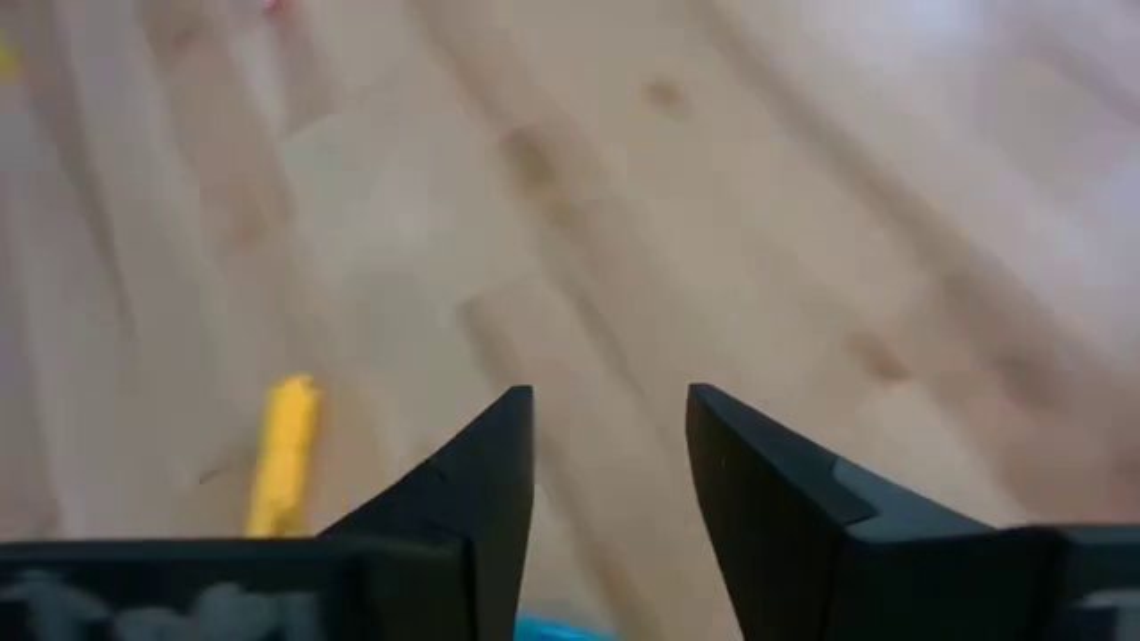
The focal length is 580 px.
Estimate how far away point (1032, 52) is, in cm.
24.0
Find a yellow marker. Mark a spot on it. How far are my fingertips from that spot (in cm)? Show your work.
Where the fingertips would meet: pixel (622, 415), depth ≈ 10.9 cm
Yellow marker: pixel (294, 397), depth ≈ 22.0 cm
Ahead = object depth - fingertip depth = 22.0 - 10.9 = 11.1 cm
Right of the fingertips ≈ -11.4 cm
Down from the fingertips ≈ 1.3 cm
Total distance = sqrt(ahead^2 + right^2 + down^2) = sqrt(11.1^2 + (-11.4)^2 + 1.3^2) = 16.0 cm
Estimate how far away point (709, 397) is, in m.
0.10
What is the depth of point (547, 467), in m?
0.21
